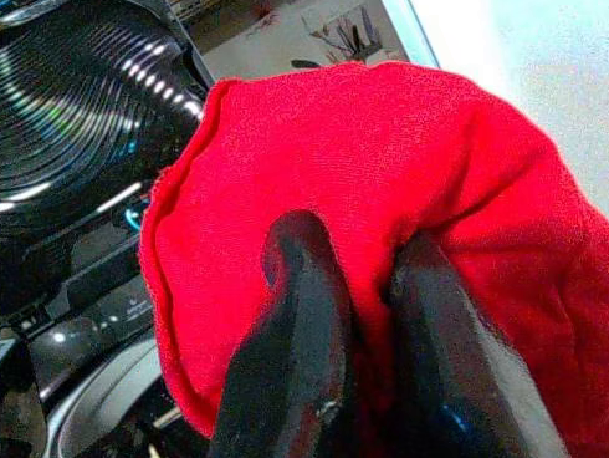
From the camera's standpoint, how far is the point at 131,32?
2.070 feet

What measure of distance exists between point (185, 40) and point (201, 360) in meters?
0.617

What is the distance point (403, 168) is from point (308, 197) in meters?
0.020

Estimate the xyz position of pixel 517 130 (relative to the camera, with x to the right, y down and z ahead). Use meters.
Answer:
(0.042, -0.019, 0.095)

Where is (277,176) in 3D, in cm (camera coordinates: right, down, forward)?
(-0.6, -1.2, 11.1)

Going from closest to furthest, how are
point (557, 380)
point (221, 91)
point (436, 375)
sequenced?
point (436, 375), point (557, 380), point (221, 91)

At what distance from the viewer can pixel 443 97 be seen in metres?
0.093

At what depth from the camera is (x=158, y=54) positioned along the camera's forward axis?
0.637 m

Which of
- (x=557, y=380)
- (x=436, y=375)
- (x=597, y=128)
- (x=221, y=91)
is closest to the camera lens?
(x=436, y=375)

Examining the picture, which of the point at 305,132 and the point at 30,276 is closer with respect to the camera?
the point at 305,132

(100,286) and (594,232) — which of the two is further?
(100,286)

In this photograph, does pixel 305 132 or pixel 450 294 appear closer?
pixel 450 294

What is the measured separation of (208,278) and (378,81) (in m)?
0.059

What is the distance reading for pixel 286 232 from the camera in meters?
0.083

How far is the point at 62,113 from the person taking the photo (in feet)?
2.105

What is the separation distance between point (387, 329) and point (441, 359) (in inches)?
0.56

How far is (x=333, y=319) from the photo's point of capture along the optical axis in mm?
66

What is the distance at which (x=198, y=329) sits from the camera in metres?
0.116

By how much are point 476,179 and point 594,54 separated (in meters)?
0.151

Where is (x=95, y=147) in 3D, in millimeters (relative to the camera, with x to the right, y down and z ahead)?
(-278, -109, 666)

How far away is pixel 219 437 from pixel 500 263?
0.208 ft

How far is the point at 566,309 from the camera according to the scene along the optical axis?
3.98 inches

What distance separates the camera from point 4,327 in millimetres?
830
